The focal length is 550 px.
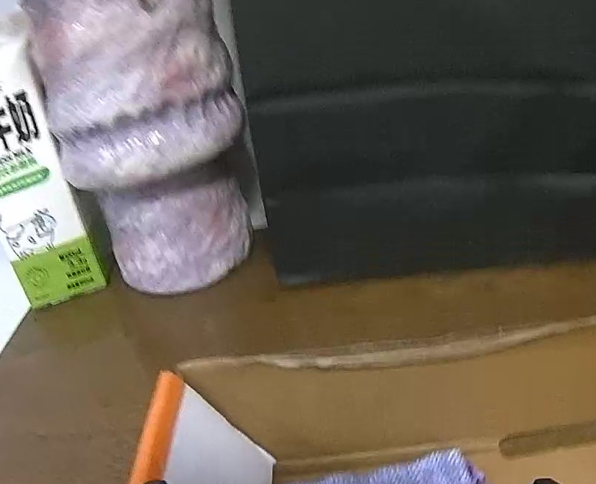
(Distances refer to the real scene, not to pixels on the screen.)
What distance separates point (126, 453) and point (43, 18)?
0.267m

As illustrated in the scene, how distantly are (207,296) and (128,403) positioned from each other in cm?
10.6

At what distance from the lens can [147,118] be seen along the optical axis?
12.92 inches

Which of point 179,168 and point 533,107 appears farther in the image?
point 179,168

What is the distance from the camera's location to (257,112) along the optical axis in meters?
0.333

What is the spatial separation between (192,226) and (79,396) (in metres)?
0.138

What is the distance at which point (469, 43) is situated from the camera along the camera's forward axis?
30.1 cm

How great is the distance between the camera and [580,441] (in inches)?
8.58

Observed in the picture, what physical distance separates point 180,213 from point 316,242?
3.76 inches

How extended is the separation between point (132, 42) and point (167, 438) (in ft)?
0.762

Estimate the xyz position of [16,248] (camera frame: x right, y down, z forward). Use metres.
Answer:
(-0.226, -0.003, 0.402)

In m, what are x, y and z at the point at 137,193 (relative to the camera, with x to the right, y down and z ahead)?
(-0.108, -0.035, 0.363)

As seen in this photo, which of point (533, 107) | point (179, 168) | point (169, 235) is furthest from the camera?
point (169, 235)

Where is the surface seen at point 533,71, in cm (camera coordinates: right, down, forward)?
(13.7, -10.9, 30.1)

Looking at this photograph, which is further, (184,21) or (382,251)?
(382,251)

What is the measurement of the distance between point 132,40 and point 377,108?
15.3 centimetres

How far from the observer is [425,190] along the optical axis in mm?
343

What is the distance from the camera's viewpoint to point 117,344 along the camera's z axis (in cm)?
36.3

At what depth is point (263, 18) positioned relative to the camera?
30.6 centimetres

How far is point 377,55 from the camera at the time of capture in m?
0.312

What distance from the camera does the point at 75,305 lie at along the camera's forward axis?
42.0 cm

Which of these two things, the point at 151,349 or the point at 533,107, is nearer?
the point at 533,107

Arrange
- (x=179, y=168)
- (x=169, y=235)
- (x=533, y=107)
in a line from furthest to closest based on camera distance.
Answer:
(x=169, y=235) > (x=179, y=168) > (x=533, y=107)
